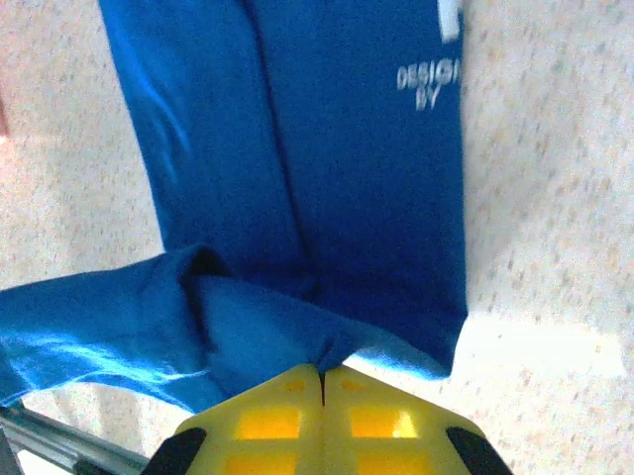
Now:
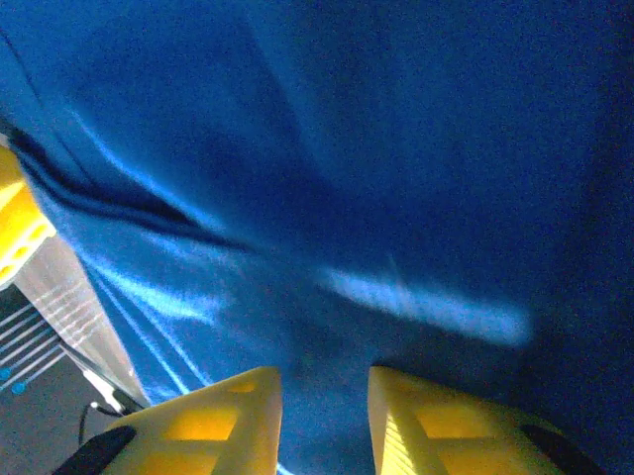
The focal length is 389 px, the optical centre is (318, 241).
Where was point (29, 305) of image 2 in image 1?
out of view
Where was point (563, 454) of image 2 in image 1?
on the gripper
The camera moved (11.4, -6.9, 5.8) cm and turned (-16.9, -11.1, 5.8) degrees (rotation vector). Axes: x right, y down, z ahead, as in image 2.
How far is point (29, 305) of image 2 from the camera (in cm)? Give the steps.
In image 1: out of view, so can't triangulate
Estimated depth: about 65.9 cm
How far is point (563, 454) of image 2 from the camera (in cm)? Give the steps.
In image 1: it moves with the camera, so can't triangulate
Estimated depth: about 5.6 cm
